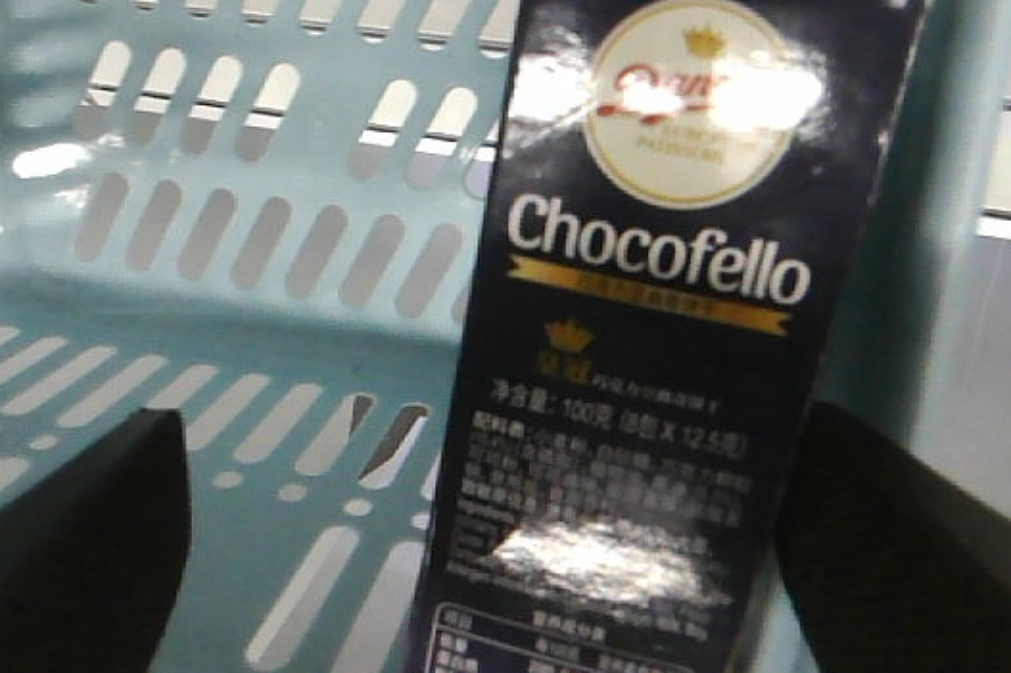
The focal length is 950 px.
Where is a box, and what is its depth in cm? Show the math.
Position in the image: (676, 330)
Edge pixels: (469, 301), (818, 362)
Span in pixels = sqrt((818 - 469)^2 + (362 - 301)^2) = 354 px
Real span: about 3.9 cm
Distance = focal length * real span / span in pixels = 950 * 3.9 / 354 = 10.5 cm
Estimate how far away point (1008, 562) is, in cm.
8.2
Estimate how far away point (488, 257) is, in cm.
10.7
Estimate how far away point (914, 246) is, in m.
0.121
